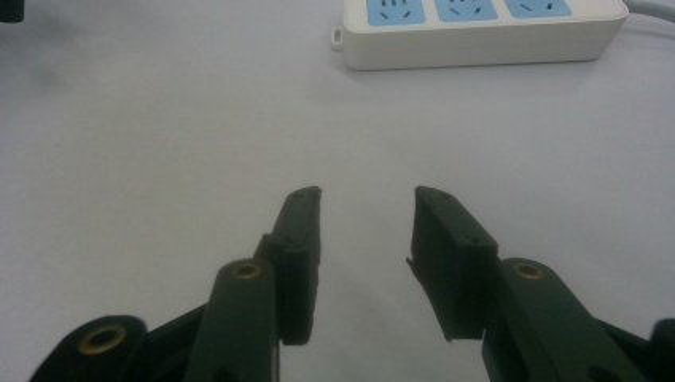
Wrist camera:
Give me the depth of the point at [85, 253]. Use m. A rough figure will do. Answer in JSON.
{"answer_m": 0.17}
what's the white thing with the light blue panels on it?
it's a power strip with several sockets.
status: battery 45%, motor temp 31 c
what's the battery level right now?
the battery is at 45%.
What depth would a depth sensor at the camera report for the point at [78, 27] (m)? A rough figure will do. Answer in JSON.
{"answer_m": 0.28}
Estimate the camera's range to the point at [241, 59]. Use m. A rough figure will do. Answer in JSON.
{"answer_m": 0.24}
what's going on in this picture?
an open, dark two-fingered gripper is over a plain pale surface, with a white power strip lying near the top edge.
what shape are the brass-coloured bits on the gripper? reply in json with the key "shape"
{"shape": "round"}
Would you say the power strip at [486, 31] lies more than 0.1 meters from where the camera is? Answer in JSON.
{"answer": true}
